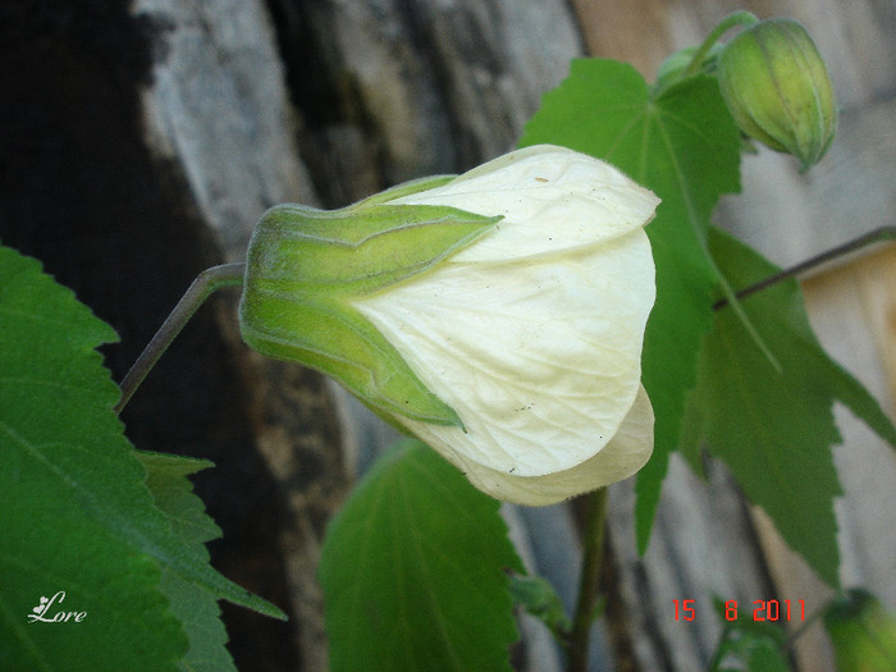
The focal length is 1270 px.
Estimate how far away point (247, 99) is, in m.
0.249
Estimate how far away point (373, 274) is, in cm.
14.4
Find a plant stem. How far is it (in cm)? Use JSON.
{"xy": [178, 323], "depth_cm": 14.5}
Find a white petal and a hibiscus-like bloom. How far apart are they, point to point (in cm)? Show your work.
White petal: at (526, 351), depth ≈ 13.3 cm
Hibiscus-like bloom: at (502, 323), depth ≈ 13.5 cm
Gap in the image plane ≈ 0.4 cm
Depth gap = 13.5 − 13.3 = 0.2 cm
Distance = √(gap in the image plane² + depth gap²) = √(0.4² + 0.2²) = 0.4 cm
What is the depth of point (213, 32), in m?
0.244
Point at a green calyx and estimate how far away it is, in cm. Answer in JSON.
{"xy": [342, 273], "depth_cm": 14.6}
